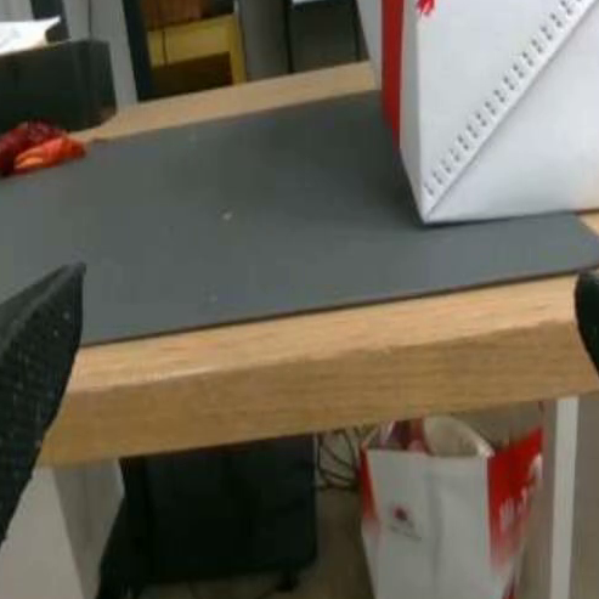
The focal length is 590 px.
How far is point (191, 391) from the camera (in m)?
0.23
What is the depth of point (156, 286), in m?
0.28
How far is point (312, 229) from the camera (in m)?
0.31
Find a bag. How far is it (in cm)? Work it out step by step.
Location: (444, 508)
Edges: (362, 522), (521, 545)
Apparent size = √((521 - 362)² + (545 - 522)²) = 161 px
Real size ≈ 26.0 cm
Distance = focal length × real size / apparent size = 590 × 26.0 / 161 = 95.3 cm
